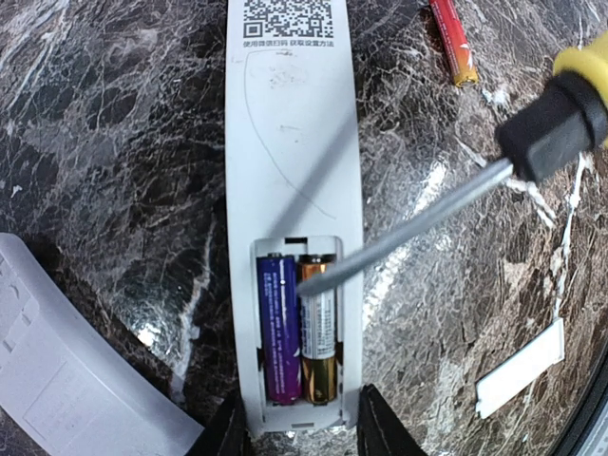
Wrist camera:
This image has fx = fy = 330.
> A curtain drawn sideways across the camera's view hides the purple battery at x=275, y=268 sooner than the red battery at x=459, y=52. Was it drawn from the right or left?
left
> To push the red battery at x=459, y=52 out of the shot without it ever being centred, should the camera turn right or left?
left
